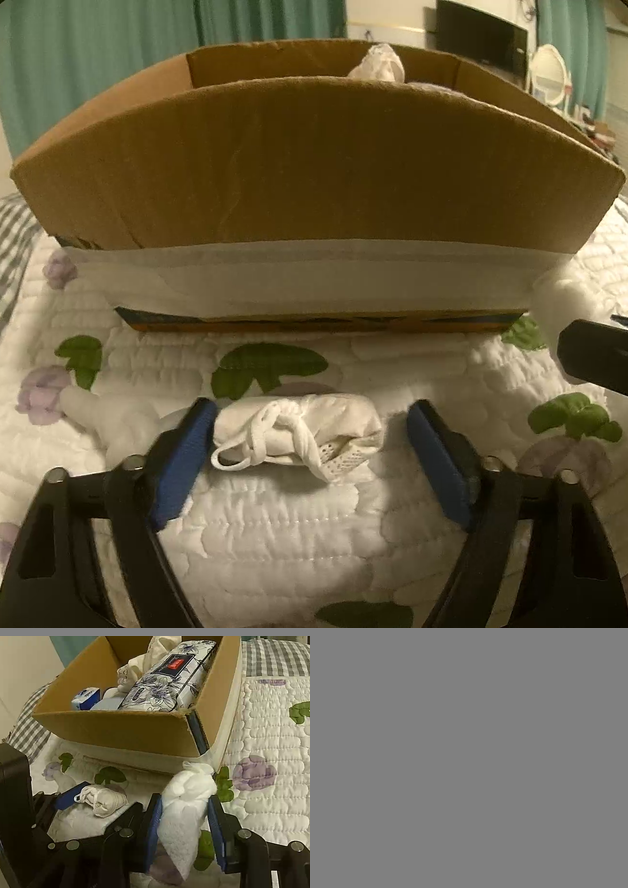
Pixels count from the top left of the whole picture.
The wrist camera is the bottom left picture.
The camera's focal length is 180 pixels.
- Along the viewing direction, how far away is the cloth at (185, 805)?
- Roughly 0.106 m from the viewpoint.
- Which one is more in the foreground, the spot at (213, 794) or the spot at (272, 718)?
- The spot at (213, 794), it seems.
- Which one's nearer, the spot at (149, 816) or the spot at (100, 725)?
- Going with the spot at (149, 816).
